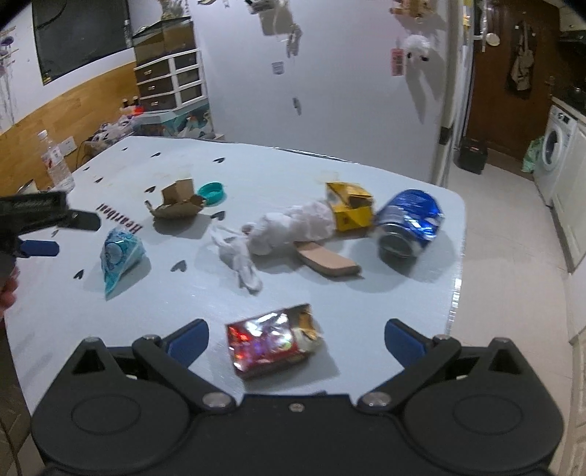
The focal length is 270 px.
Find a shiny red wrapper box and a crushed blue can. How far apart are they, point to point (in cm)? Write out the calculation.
Shiny red wrapper box: at (271, 338), depth ≈ 24.6 cm
Crushed blue can: at (408, 223), depth ≈ 30.1 cm
Offset across the image ≈ 19.3 cm
Depth offset = 30.1 − 24.6 = 5.5 cm
Total distance = √(offset across the image² + depth offset²) = √(19.3² + 5.5²) = 20.1 cm
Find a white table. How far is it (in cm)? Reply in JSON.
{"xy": [278, 171], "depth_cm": 52.4}
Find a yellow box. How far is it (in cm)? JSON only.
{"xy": [349, 204], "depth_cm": 37.8}
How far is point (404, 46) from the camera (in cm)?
63.1
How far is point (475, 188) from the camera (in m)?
1.77
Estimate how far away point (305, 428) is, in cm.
4.7
